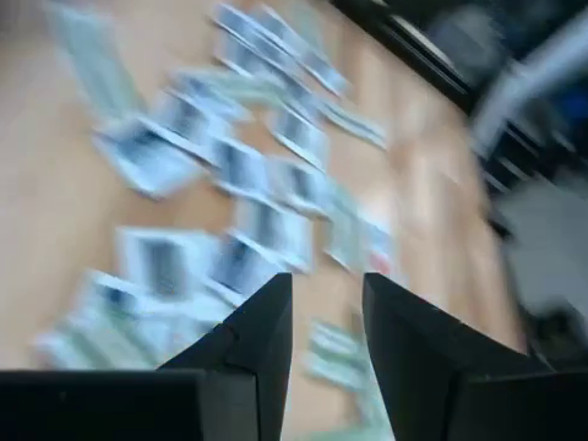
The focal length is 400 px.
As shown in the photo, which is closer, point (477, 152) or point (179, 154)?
point (179, 154)

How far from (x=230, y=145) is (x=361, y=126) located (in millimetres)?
189

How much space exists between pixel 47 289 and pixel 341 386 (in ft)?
0.57

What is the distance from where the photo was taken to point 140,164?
9.68 inches

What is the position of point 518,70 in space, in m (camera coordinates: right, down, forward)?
(0.349, -0.233, 0.613)

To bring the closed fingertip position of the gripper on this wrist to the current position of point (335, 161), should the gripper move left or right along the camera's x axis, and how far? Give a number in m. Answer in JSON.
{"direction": "right", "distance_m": 0.028}

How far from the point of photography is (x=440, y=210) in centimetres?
44.5

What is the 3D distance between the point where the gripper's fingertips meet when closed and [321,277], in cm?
17.9

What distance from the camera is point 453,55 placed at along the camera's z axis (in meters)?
0.69

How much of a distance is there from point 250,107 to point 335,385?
0.751ft

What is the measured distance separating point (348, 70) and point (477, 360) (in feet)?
1.58

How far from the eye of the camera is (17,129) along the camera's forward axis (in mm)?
213

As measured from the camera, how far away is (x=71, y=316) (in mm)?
181

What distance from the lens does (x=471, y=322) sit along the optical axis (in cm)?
36.8

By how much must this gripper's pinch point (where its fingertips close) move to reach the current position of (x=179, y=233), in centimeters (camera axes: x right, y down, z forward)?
(-7.8, -1.2, 12.7)

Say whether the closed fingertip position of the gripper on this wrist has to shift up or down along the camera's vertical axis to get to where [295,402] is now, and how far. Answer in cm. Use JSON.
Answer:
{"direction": "down", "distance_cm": 8.4}

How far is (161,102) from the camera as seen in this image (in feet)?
0.93

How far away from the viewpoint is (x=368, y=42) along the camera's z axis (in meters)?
0.58

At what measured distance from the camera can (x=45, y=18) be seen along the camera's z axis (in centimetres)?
26.1

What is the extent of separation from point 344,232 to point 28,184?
0.22 metres

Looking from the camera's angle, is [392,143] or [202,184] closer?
[202,184]

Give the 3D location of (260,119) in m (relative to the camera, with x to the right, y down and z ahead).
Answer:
(-0.029, -0.086, 0.339)

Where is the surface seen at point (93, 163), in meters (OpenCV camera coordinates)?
(-0.116, -0.033, 0.228)

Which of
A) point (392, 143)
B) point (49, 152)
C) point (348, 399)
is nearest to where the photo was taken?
point (49, 152)

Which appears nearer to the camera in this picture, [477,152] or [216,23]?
[216,23]

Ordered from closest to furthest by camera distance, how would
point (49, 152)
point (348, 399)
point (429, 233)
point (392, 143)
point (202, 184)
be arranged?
point (49, 152)
point (348, 399)
point (202, 184)
point (429, 233)
point (392, 143)

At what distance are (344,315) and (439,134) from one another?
0.38 meters
